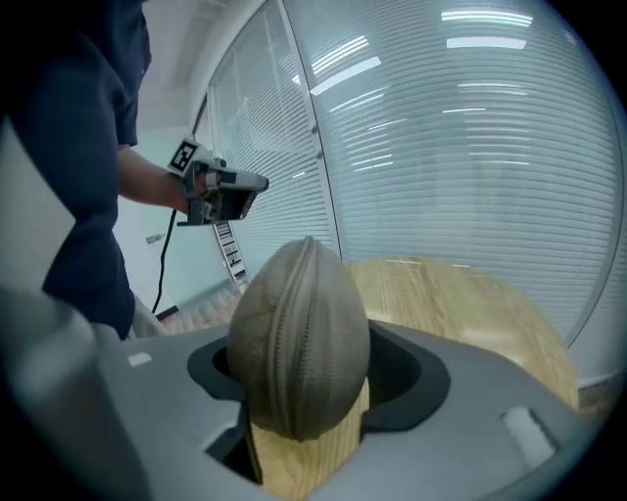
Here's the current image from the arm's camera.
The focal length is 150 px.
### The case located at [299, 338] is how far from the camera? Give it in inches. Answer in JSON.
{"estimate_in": 2.7}

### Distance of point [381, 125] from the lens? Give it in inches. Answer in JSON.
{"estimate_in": 13.8}

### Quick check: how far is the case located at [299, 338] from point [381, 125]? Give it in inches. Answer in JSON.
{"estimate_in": 21.7}

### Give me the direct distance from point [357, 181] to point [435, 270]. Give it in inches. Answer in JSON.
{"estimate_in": 14.9}

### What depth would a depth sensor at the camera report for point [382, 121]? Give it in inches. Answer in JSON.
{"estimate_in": 13.5}

